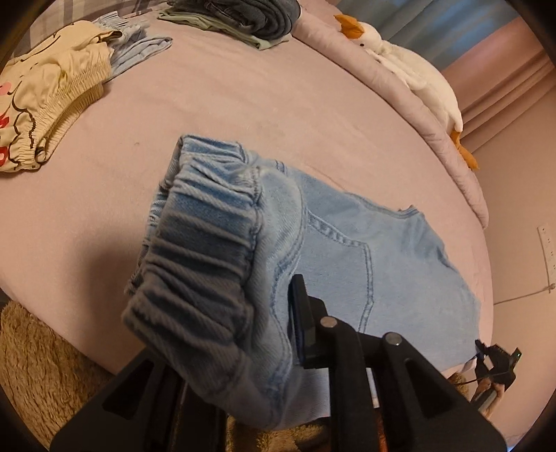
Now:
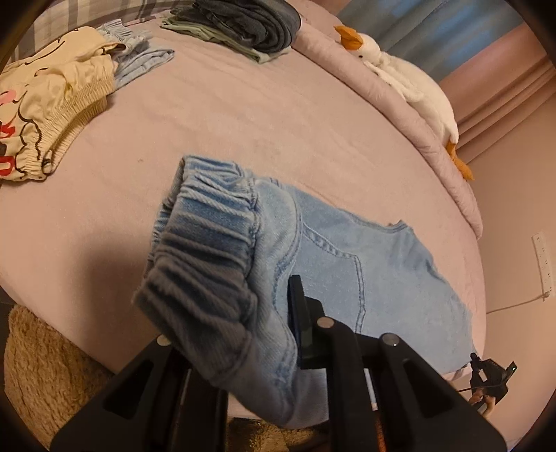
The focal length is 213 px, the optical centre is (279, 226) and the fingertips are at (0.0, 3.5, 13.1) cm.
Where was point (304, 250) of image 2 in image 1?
[308, 240]
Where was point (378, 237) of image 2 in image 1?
[389, 223]
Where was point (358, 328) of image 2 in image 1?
[363, 321]
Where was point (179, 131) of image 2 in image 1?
[177, 114]
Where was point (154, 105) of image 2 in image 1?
[151, 90]
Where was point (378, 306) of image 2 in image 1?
[388, 296]
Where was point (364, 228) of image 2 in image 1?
[374, 213]
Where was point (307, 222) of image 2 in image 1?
[312, 210]
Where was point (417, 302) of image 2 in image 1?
[429, 291]
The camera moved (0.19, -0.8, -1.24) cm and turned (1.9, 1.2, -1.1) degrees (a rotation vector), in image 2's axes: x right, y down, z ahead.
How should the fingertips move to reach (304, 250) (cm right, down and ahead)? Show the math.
Same point in image 1: (308, 240)
Lens distortion: small
With the camera's turn undone = (308, 240) rotated by (-1.9, -1.2, 1.1) degrees = (303, 248)
Shift in y = 248 − 250 = -2 px, too small to triangulate
Depth by eye ≈ 17.7 cm
Right of the camera = (x − centre x) × depth / focal length = (304 − 279) × 17.7 / 213 = 2.1 cm
Down from the camera = (y − centre y) × depth / focal length = (250 − 226) × 17.7 / 213 = 2.0 cm
From the fingertips = (right, down, depth) − fingertips = (2.1, 2.0, 17.7) − (0.0, 3.5, 13.1) = (2.1, -1.5, 4.6) cm
Between the fingers? no
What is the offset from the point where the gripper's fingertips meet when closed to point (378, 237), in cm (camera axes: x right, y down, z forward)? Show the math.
Same point in image 1: (389, 223)
Lens distortion: small
With the camera's turn undone = (389, 223) rotated by (-1.9, -1.2, 1.1) degrees = (383, 232)
Shift in x = 383 − 378 = 5 px, too small to triangulate
Depth by eye ≈ 23.8 cm
Right of the camera ≈ 12.1 cm
Down from the camera ≈ 1.3 cm
From the fingertips = (right, down, depth) − fingertips = (12.1, 1.3, 23.8) − (0.0, 3.5, 13.1) = (12.1, -2.2, 10.7) cm
Between the fingers? no
